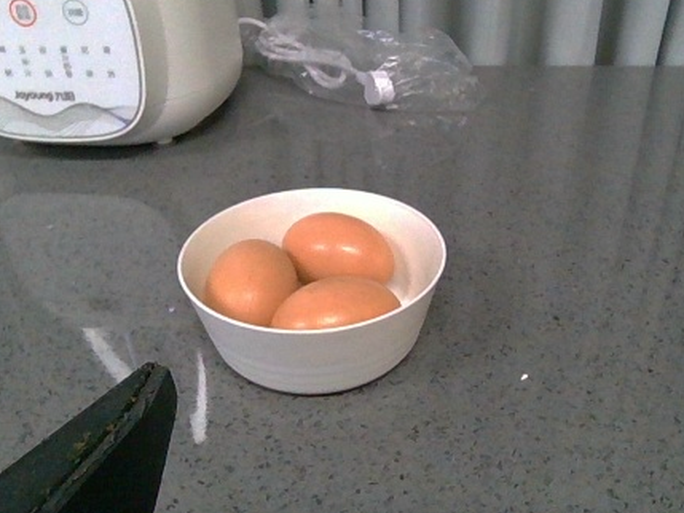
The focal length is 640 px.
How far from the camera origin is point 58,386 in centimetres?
28.8

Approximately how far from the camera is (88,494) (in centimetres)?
7.9

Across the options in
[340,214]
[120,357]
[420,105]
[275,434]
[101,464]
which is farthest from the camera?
[420,105]

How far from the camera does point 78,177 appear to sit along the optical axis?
47.6 cm

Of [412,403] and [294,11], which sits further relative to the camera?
[294,11]

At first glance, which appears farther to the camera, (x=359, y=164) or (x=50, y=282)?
(x=359, y=164)

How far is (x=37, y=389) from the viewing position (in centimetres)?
28.6

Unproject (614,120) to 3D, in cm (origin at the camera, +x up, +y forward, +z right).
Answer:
(12.1, 54.7, 24.1)

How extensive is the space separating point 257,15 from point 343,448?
56.3cm

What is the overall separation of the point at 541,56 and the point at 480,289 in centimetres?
47.7

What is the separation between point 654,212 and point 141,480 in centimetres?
39.3

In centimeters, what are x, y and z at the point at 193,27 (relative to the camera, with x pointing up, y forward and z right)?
(17.0, 47.1, -11.0)

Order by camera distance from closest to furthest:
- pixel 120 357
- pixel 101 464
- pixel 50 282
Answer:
pixel 101 464 < pixel 120 357 < pixel 50 282

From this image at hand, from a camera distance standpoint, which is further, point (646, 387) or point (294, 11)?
point (294, 11)

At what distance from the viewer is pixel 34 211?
17.07 inches

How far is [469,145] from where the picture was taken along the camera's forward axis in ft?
1.666

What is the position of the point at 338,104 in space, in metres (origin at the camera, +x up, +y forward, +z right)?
(0.146, 0.604, -0.003)

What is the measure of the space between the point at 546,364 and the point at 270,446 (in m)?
0.128

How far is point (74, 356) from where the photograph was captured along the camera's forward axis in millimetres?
304

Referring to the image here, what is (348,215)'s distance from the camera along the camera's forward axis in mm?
323

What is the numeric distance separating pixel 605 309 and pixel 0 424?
283 millimetres

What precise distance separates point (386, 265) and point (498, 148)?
0.236 m

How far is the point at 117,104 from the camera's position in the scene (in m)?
0.459
